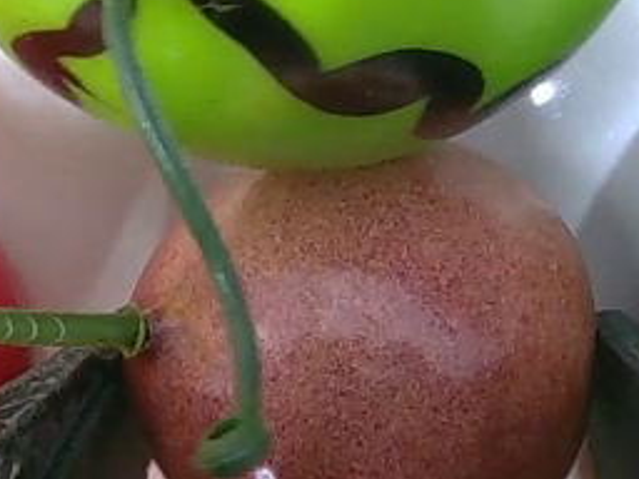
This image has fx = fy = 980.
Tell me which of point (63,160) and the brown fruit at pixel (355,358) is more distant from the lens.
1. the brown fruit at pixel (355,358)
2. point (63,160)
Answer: 2
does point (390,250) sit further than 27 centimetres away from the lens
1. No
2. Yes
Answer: 1
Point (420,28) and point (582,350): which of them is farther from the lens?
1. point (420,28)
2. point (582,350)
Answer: 2
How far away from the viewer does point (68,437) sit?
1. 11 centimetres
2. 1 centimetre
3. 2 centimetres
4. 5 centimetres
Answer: 1
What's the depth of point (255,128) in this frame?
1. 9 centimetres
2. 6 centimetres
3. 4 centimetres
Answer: 1
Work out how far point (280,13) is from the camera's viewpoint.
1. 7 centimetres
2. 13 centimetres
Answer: 1
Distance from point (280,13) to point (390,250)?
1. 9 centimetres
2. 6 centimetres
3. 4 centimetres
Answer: 3
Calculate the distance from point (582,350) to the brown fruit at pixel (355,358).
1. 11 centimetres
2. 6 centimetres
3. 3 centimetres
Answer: 3
